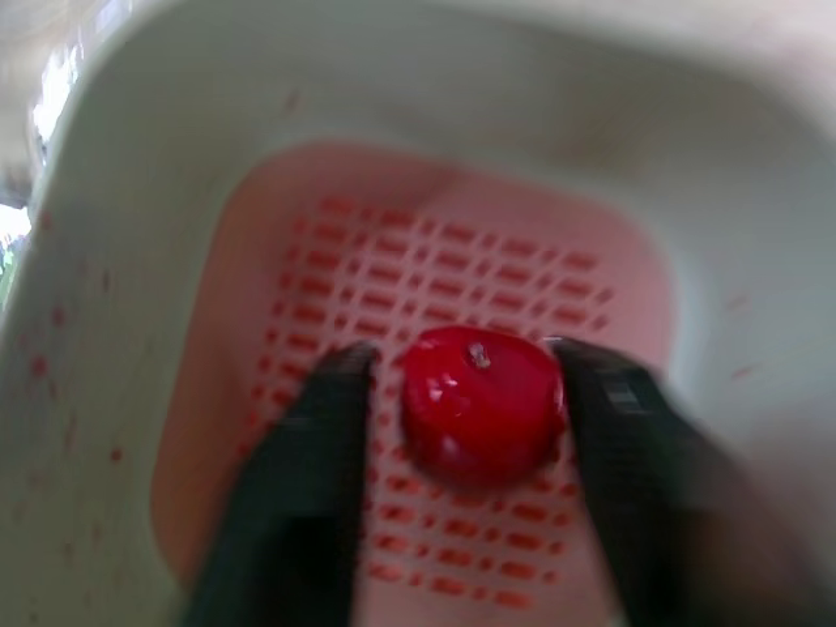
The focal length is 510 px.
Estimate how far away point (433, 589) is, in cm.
12.9
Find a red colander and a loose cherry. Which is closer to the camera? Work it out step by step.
Red colander: pixel (431, 248), depth ≈ 13.6 cm
Loose cherry: pixel (485, 406), depth ≈ 8.3 cm
Depths: 8.3 < 13.6
Closer: loose cherry
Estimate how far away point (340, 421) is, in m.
0.070
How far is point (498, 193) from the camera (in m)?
0.134
